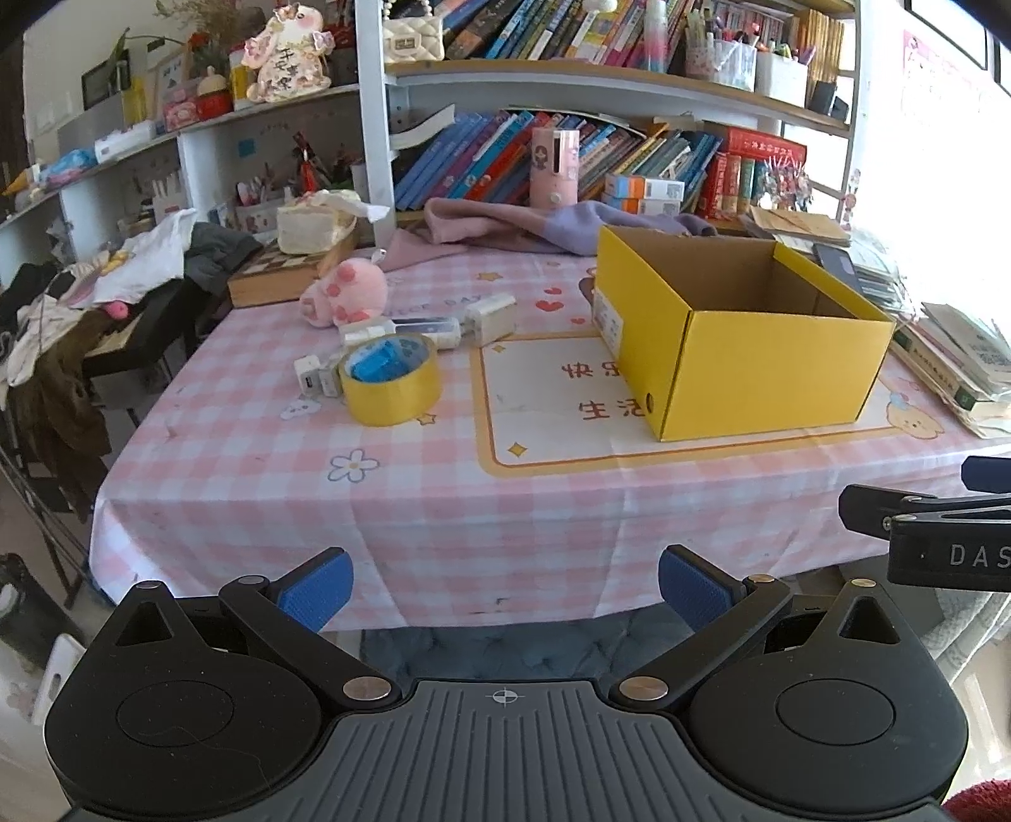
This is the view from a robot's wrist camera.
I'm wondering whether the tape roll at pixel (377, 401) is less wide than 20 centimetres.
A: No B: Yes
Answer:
B: Yes
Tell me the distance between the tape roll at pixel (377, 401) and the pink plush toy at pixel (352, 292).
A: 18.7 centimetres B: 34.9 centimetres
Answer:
A: 18.7 centimetres
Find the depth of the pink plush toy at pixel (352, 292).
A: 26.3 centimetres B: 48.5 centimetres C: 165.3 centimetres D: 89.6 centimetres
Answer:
B: 48.5 centimetres
